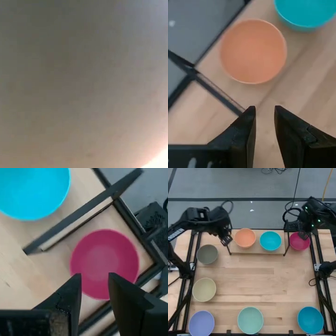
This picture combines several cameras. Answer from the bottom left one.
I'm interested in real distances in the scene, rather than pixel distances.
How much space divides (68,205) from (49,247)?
11.5 cm

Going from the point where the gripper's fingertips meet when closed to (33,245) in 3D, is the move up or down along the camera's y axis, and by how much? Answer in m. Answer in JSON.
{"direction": "up", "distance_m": 0.028}

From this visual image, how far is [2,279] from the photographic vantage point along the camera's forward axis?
36.8cm

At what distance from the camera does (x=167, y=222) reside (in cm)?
71.7

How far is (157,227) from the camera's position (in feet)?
1.232

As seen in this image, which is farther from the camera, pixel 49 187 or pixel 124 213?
pixel 124 213

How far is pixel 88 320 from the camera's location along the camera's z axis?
38.5cm

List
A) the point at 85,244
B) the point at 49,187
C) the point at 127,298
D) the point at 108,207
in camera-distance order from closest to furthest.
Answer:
the point at 127,298, the point at 49,187, the point at 85,244, the point at 108,207

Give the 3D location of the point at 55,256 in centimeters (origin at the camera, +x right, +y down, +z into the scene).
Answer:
(-7.3, 1.3, 38.2)

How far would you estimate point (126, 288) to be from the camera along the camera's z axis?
0.079 m

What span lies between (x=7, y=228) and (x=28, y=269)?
4.48 inches

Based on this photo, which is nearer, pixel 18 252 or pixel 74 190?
pixel 74 190

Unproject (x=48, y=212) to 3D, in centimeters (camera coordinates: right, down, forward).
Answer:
(-6.2, -7.0, 26.3)

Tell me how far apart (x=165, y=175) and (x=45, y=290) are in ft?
4.716

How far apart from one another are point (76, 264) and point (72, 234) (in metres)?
0.088

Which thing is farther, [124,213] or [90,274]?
[124,213]

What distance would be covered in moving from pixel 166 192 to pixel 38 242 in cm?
143.5

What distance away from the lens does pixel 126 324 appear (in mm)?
75

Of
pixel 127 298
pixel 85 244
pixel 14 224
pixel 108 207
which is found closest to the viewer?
pixel 127 298

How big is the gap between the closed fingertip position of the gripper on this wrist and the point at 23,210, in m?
0.219

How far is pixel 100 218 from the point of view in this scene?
394mm

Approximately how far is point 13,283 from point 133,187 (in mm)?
1247

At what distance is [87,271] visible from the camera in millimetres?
351

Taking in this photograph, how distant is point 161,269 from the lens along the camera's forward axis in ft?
1.287

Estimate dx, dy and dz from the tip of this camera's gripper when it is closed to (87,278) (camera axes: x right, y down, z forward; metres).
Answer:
(0.000, 0.041, 0.237)

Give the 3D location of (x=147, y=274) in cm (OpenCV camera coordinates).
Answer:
(16.3, 5.7, 39.0)

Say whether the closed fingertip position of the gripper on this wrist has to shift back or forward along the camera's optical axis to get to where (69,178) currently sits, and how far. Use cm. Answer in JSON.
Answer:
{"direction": "forward", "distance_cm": 16.1}
